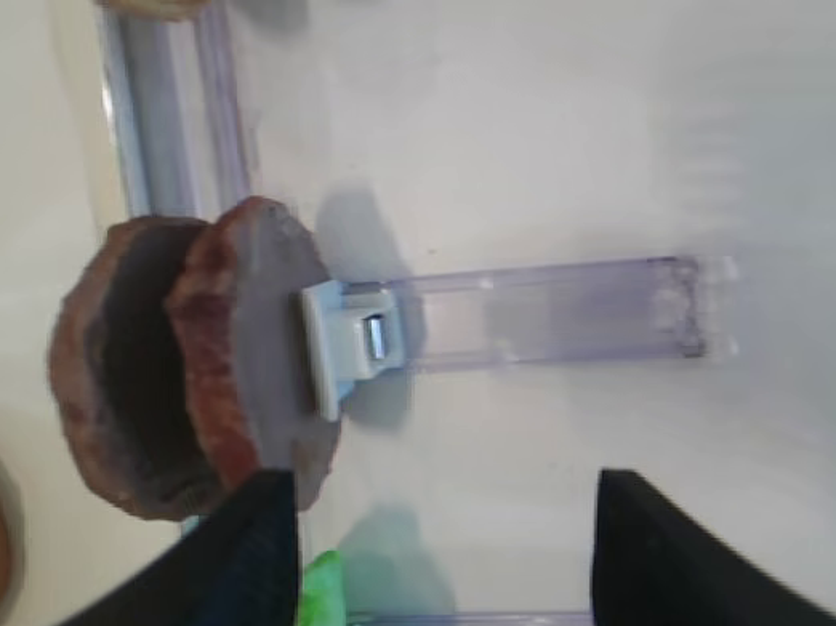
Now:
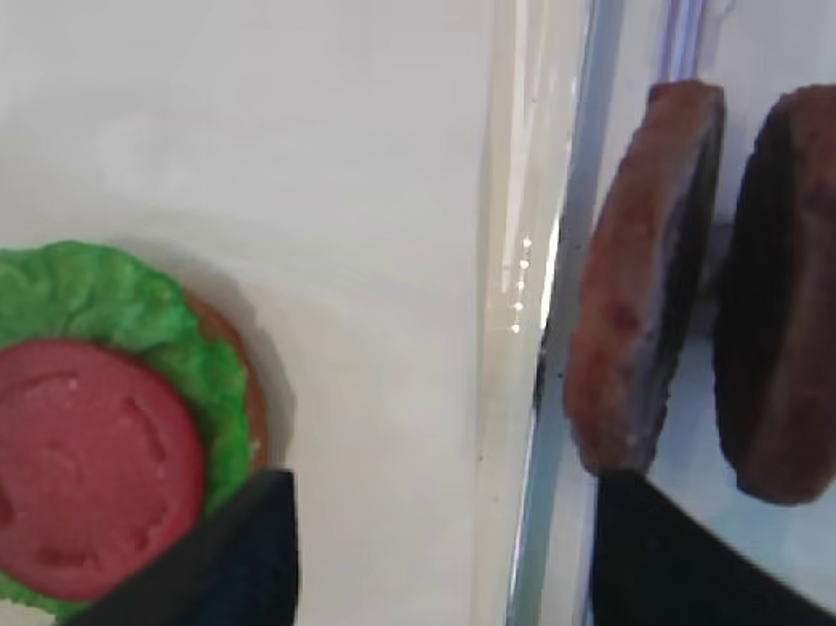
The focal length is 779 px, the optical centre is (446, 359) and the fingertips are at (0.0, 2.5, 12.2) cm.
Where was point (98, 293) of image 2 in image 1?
out of view
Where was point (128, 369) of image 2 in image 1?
out of view
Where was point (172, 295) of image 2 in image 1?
out of view
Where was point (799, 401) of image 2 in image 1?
[212, 446]
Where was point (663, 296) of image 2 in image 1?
[102, 391]
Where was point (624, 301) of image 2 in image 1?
[71, 400]
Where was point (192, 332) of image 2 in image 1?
out of view
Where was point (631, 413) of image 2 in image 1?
[114, 476]
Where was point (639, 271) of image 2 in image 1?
[72, 378]
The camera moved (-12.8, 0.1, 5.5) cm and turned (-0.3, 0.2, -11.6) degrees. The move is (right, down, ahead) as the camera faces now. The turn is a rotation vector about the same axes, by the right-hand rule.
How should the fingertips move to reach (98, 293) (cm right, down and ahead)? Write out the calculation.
In image 1: out of view, so can't triangulate
Depth by eye ~ 24.4 cm
Right of the camera = (x - centre x) * depth / focal length = (98 - 446) * 24.4 / 779 = -10.9 cm
Down from the camera = (y - centre y) * depth / focal length = (293 - 359) * 24.4 / 779 = -2.1 cm
From the fingertips = (right, down, depth) - fingertips = (-10.9, -2.1, 24.4) - (0.0, 2.5, 12.2) = (-10.9, -4.6, 12.2) cm
Between the fingers? no
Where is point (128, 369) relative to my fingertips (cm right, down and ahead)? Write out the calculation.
In image 1: out of view, so can't triangulate
Depth by eye ~ 23.6 cm
Right of the camera = (x - centre x) * depth / focal length = (128 - 446) * 23.6 / 779 = -9.6 cm
Down from the camera = (y - centre y) * depth / focal length = (369 - 359) * 23.6 / 779 = 0.3 cm
From the fingertips = (right, down, depth) - fingertips = (-9.6, 0.3, 23.6) - (0.0, 2.5, 12.2) = (-9.6, -2.2, 11.4) cm
Between the fingers? no
